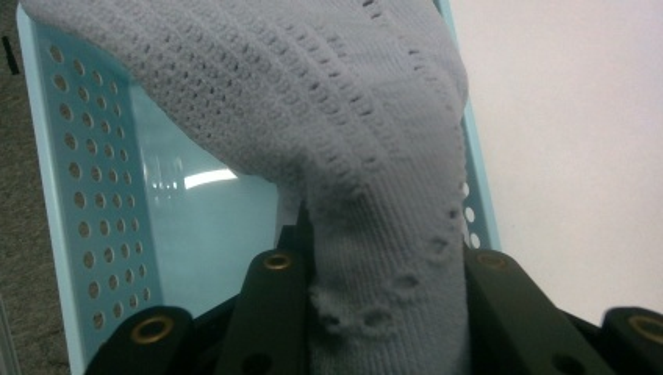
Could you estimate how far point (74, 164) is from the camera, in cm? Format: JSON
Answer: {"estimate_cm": 16.6}
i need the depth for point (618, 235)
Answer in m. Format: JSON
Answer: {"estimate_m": 0.287}
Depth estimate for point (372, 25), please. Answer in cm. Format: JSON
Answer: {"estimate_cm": 7.9}
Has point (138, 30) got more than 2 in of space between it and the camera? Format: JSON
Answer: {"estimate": true}
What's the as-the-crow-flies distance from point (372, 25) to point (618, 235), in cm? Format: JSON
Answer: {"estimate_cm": 32.3}
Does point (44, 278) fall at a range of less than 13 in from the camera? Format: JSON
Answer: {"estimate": false}
